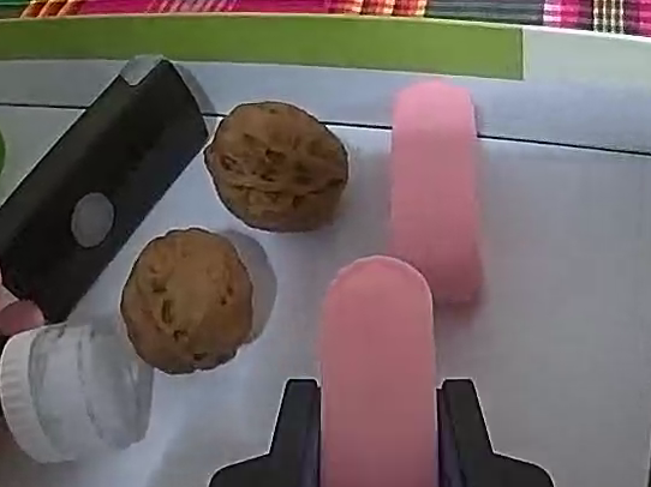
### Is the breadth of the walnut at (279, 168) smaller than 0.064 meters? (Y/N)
Y

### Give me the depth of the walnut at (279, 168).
Estimated at 0.152 meters.

